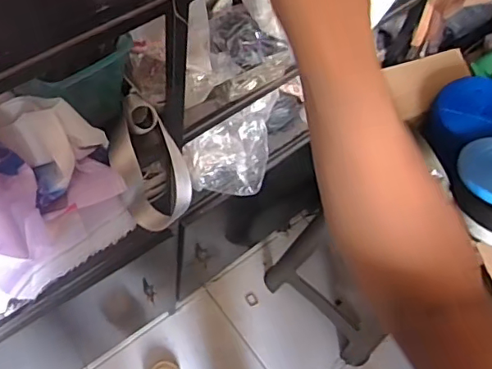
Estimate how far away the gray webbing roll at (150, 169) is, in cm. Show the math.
Edge pixels: (125, 98), (175, 222)
Real span ≈ 18.7 cm
Span in pixels = √((175 - 125)² + (222 - 98)²) = 134 px
Focal length ≈ 520 px
Distance from the camera = focal length × real span / span in pixels = 520 × 18.7 / 134 = 72.6 cm
